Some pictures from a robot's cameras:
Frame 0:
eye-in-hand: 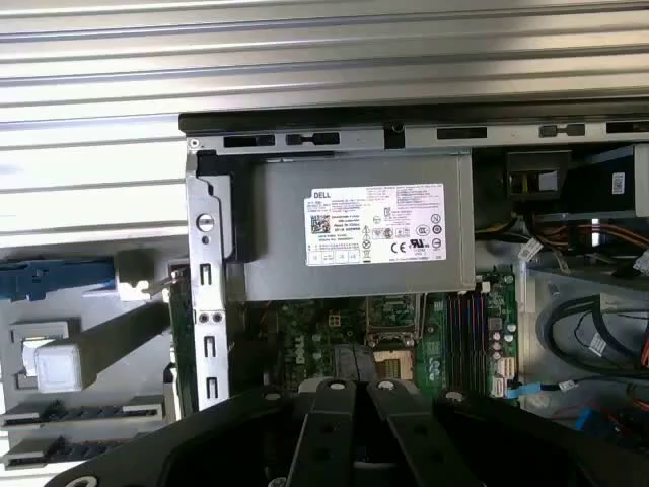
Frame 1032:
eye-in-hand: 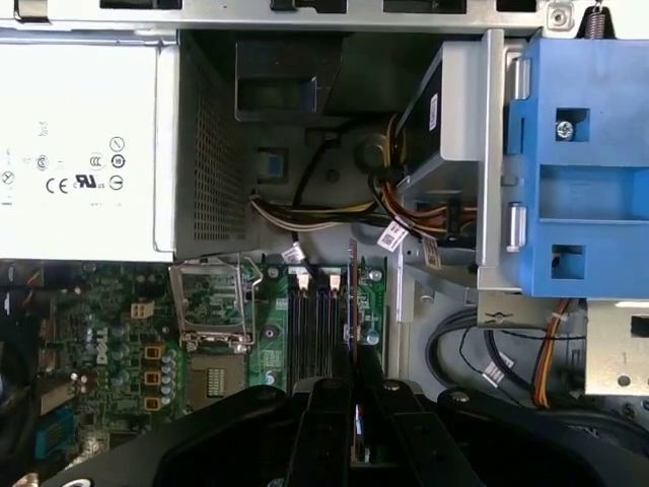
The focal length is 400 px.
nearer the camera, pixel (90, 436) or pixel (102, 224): pixel (102, 224)
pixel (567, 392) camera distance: 29 cm
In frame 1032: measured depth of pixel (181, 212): 15 cm
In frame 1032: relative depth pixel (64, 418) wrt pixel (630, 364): 15 cm
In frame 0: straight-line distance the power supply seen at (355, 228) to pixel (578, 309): 28 cm
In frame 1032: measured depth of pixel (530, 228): 13 cm
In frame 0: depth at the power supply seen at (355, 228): 22 cm
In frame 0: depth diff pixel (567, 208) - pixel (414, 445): 20 cm
